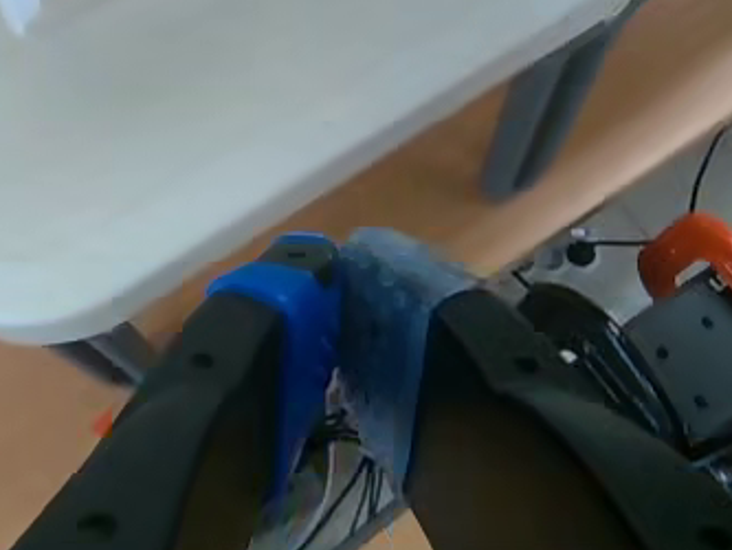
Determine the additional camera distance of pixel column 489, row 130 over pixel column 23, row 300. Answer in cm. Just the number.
25.5
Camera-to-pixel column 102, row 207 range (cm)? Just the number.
28.2
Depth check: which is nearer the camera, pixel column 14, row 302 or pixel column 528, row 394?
pixel column 528, row 394
